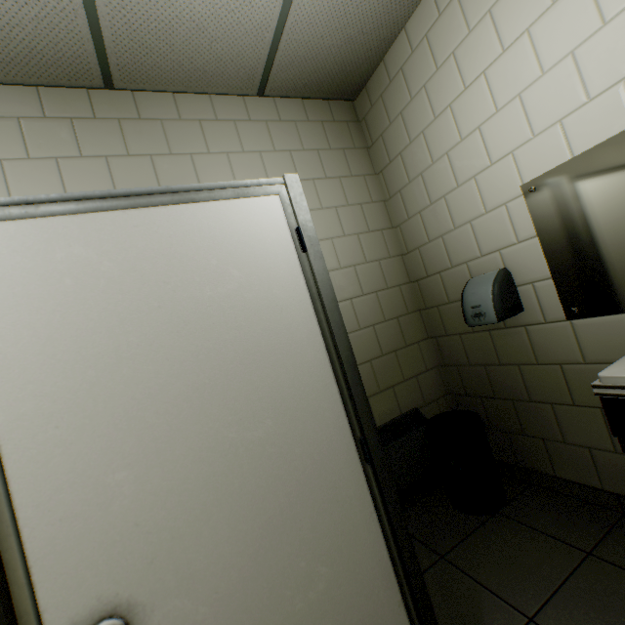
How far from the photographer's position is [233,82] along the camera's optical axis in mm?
2201

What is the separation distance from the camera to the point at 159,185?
79.4 inches

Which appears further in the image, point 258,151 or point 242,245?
point 258,151

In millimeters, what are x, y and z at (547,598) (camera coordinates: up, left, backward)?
(-1291, -1061, -1412)

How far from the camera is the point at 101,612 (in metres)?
0.67

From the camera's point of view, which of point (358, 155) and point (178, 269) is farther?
point (358, 155)

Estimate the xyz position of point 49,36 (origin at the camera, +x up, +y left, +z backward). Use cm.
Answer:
(141, 134, -160)

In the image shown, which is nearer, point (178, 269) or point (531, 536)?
point (178, 269)

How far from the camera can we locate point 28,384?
26.8 inches

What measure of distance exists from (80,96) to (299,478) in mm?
2499

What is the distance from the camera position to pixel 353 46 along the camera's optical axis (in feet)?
7.23

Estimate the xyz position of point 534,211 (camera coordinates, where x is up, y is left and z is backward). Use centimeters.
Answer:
(57, -125, -175)

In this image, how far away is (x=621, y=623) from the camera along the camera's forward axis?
1237 millimetres

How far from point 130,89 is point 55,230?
186 centimetres

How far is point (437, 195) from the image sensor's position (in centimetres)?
228

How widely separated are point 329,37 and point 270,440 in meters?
2.51

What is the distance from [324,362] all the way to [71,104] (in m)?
2.26

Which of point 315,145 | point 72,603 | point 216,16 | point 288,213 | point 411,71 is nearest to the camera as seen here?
point 72,603

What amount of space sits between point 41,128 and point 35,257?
1.71 m

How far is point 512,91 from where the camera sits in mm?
1703

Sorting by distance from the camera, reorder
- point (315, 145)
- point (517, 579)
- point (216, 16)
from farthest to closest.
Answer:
point (315, 145)
point (216, 16)
point (517, 579)

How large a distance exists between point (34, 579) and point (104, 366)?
0.43m

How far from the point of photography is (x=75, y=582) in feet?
2.16
